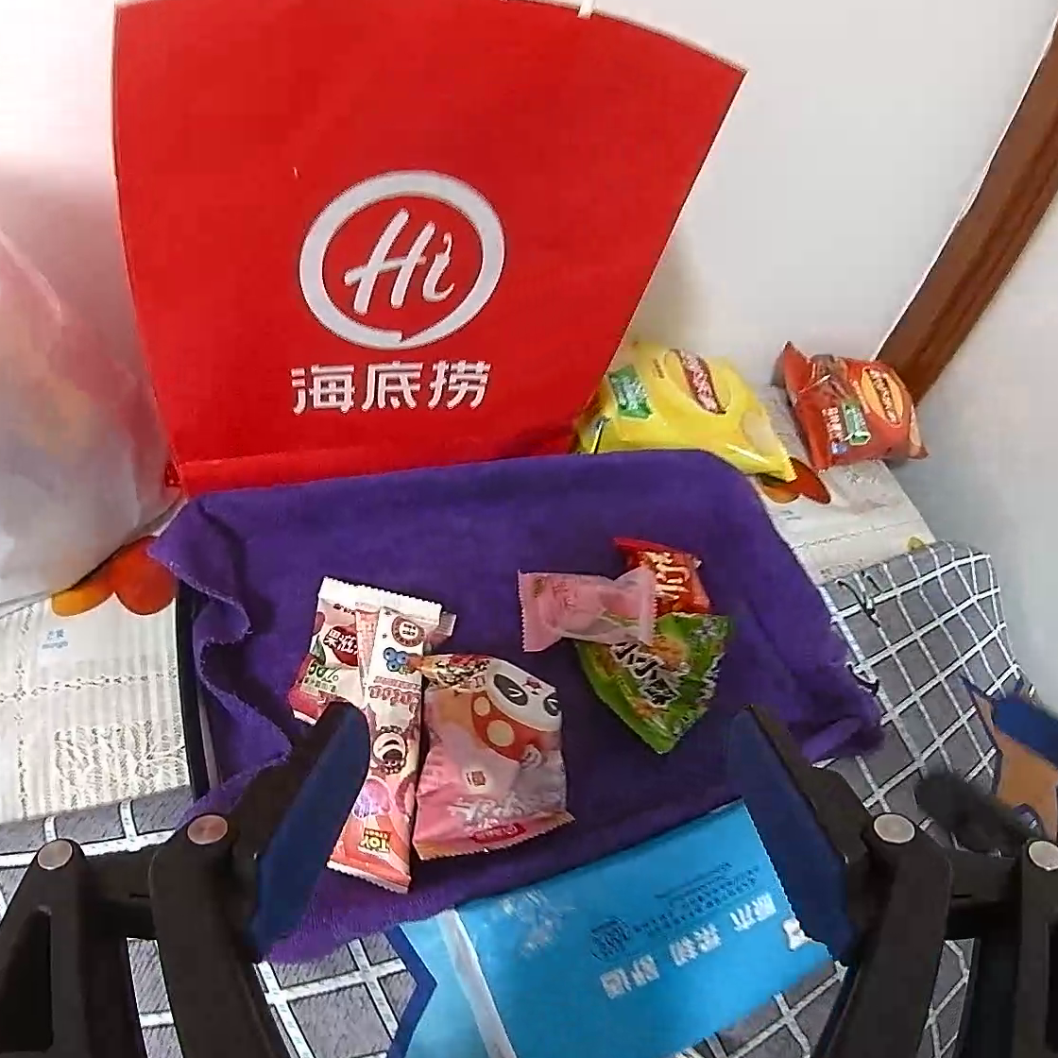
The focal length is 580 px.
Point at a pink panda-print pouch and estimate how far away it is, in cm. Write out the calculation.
Position in the image: (499, 753)
Opposite edges: (422, 758), (562, 756)
Size in pixels = √((562 − 422)² + (758 − 756)²) = 140 px
Actual size ≈ 5.6 cm
Distance from the camera = focal length × actual size ÷ size in pixels = 580 × 5.6 ÷ 140 = 23.2 cm
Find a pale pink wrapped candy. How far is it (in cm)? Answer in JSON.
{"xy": [583, 607], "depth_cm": 28.6}
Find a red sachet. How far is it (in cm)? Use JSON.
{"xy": [670, 573], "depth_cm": 31.7}
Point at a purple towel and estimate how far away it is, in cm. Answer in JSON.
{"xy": [465, 507], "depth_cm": 32.3}
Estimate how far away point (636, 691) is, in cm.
27.7
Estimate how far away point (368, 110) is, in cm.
14.6
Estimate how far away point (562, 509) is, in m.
0.348
